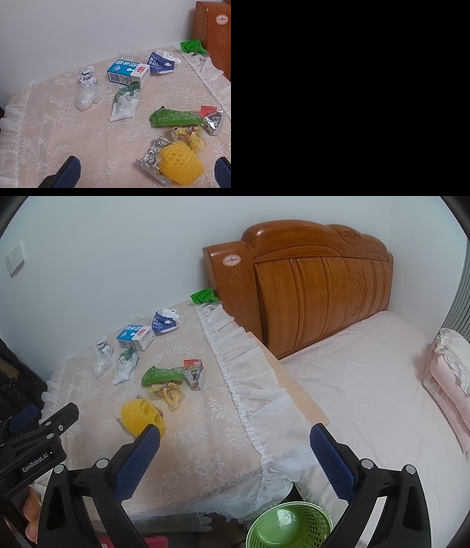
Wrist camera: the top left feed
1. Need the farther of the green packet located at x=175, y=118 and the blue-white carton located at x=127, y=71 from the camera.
The blue-white carton
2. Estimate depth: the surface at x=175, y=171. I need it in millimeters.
205 mm
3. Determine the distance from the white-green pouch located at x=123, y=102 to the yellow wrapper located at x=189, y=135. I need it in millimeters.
161 mm
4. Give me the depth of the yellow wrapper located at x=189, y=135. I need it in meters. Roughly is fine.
0.28 m
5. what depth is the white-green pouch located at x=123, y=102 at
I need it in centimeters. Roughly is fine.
37 cm
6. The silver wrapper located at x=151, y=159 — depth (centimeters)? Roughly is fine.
29 cm
